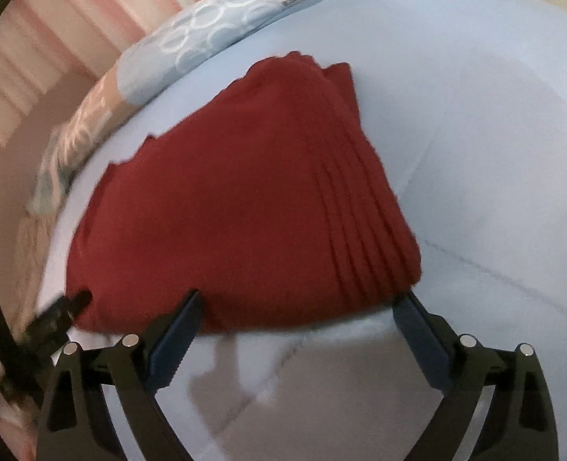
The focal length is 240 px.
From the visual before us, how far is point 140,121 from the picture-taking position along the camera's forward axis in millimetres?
488

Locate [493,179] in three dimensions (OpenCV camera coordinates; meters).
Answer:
(0.121, -0.029, 0.099)

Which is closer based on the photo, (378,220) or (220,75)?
(378,220)

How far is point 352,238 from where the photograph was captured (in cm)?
10.6

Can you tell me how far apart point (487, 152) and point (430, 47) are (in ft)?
0.525

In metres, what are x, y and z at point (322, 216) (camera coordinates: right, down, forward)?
(0.019, -0.007, 0.117)

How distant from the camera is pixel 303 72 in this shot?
0.529ft

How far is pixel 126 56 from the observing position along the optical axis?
19.32 inches

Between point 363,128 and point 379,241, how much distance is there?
0.101 metres

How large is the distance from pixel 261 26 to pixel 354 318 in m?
0.608

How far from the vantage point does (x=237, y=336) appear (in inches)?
5.36

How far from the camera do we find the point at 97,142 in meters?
0.653

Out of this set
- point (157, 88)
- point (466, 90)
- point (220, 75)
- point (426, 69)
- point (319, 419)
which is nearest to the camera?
point (319, 419)

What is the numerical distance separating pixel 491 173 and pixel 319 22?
1.268 ft

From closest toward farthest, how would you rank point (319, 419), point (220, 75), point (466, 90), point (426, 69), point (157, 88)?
point (319, 419) < point (466, 90) < point (426, 69) < point (220, 75) < point (157, 88)

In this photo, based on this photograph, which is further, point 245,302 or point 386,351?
point 245,302

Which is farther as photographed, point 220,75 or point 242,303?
point 220,75

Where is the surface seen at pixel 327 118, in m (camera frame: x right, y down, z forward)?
(0.027, -0.069, 0.137)

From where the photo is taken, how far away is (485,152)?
106mm

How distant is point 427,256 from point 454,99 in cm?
13.1

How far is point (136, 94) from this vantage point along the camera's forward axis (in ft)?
1.703

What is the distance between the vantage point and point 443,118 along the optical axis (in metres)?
0.130
